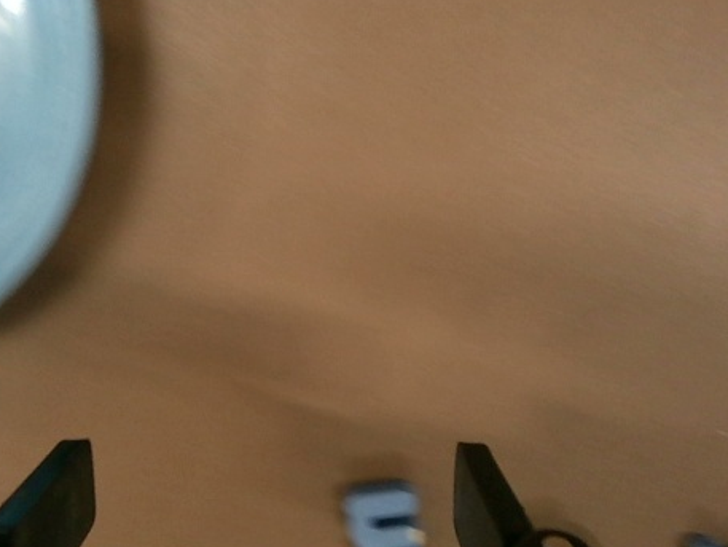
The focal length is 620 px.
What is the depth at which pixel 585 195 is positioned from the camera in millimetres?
204

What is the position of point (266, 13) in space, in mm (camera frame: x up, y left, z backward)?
(82, 31, -189)

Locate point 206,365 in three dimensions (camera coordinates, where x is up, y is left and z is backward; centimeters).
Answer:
(-3.3, 5.6, -21.6)

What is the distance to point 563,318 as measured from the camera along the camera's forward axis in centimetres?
21.4

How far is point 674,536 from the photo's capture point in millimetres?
234

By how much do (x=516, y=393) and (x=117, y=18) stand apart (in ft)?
0.601

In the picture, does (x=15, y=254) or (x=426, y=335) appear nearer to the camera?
(x=15, y=254)

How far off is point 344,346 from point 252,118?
83 millimetres

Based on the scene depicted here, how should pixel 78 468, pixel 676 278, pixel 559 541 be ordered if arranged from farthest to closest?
pixel 676 278
pixel 78 468
pixel 559 541

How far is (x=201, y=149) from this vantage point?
0.199 metres

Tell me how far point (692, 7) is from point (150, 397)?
8.60 inches

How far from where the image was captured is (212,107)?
0.196 m

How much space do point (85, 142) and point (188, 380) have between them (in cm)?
9.1

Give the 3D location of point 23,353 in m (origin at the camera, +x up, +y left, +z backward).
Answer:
(-0.029, 0.123, -0.215)

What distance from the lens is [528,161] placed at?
0.201m

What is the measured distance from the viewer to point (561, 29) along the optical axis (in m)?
0.192

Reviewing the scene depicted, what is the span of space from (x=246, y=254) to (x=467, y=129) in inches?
3.28

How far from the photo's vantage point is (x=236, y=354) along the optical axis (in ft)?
0.707

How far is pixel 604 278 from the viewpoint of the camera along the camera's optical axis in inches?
8.30

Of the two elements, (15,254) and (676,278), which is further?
(676,278)

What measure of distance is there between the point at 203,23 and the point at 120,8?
2.8cm

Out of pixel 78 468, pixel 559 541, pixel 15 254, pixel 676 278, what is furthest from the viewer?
pixel 676 278
